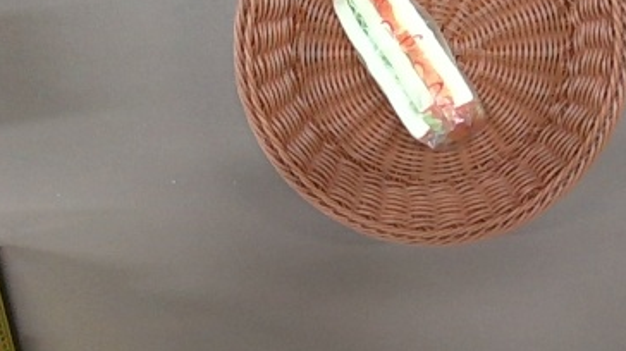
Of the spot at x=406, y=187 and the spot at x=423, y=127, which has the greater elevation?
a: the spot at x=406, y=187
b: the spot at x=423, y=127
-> b
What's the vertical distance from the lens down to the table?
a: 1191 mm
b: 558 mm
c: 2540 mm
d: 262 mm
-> b
